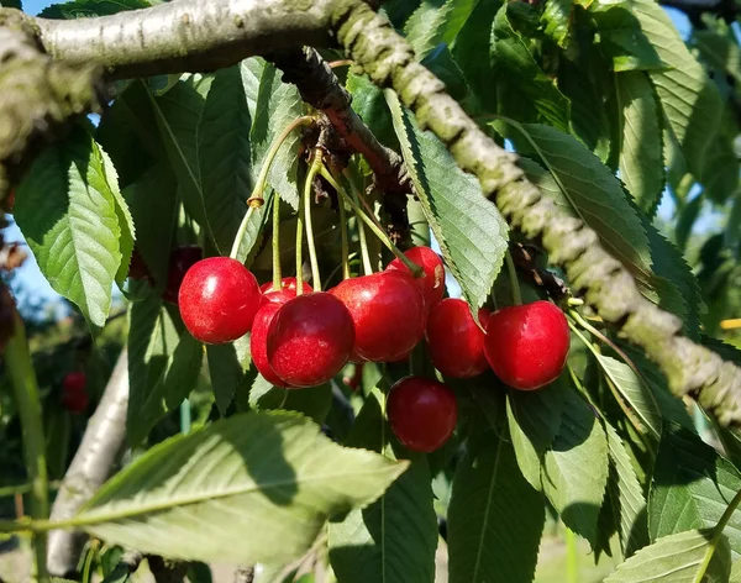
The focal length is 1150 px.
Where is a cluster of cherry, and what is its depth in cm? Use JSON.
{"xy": [374, 332], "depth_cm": 28.0}
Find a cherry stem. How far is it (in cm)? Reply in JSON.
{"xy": [308, 216], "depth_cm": 29.7}
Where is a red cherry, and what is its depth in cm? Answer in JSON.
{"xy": [310, 339], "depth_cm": 26.3}
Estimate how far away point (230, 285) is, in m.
0.282
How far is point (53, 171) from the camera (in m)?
0.257
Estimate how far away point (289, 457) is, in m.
0.194
